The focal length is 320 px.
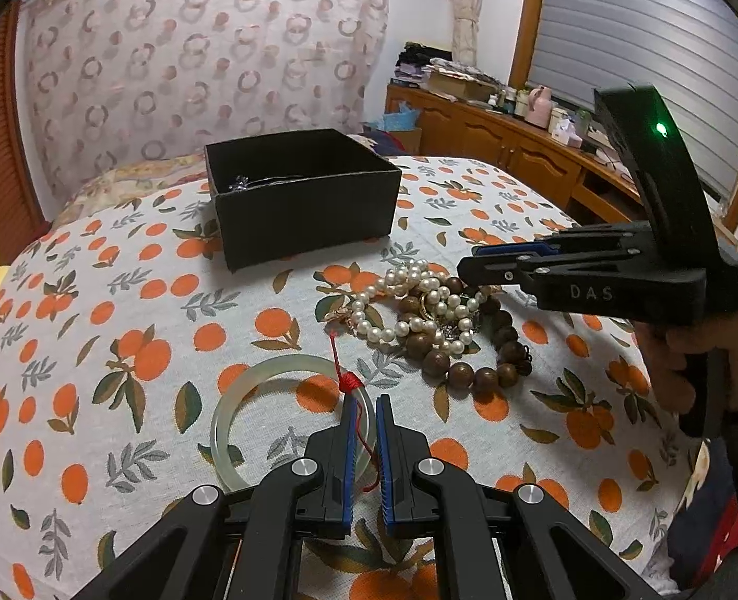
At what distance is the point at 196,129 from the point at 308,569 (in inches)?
84.77

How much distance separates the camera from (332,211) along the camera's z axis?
0.691ft

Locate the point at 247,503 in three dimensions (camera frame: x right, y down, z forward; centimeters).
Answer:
(-3.2, 5.2, 6.7)

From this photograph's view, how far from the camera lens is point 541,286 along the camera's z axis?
134 mm

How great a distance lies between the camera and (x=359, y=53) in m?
1.662

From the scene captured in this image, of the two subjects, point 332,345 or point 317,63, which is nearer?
point 332,345

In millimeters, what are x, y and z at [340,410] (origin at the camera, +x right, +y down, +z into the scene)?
(-13, 51, 142)

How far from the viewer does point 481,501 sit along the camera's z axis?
6.2 centimetres

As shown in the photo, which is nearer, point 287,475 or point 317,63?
point 287,475

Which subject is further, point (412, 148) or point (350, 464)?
point (412, 148)

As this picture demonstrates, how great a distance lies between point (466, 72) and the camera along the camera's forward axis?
1.410 m

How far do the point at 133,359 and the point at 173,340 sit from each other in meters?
0.027

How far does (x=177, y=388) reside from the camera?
0.445ft

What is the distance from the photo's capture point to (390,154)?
4.068 feet

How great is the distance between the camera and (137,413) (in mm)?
121

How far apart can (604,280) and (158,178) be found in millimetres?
1335

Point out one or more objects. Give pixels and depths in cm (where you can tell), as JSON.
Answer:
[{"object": "pearl necklace", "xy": [408, 303]}, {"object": "open black box", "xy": [305, 204], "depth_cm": 19.7}, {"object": "pale green bangle", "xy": [242, 402]}, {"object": "wooden sideboard", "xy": [524, 146], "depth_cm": 125.2}, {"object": "red cord", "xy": [349, 382]}, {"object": "orange-print tablecloth", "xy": [107, 303], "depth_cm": 16.8}]

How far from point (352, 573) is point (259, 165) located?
0.313m
